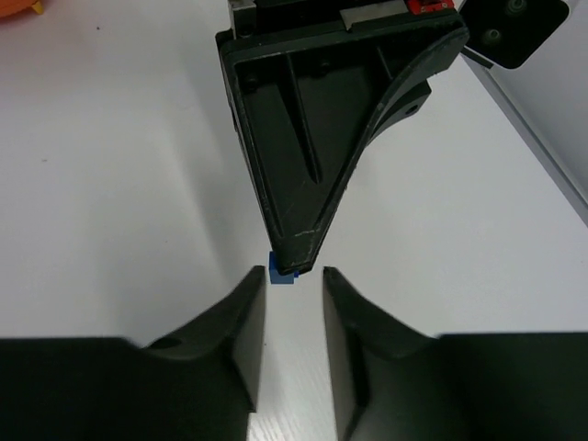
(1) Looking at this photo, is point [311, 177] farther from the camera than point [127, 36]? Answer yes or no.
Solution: no
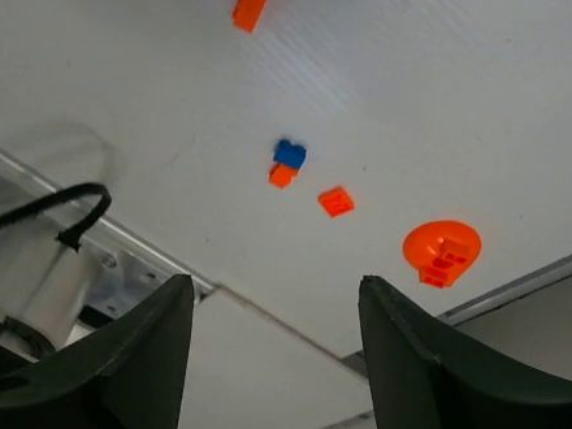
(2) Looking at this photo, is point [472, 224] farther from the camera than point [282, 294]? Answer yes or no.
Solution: no
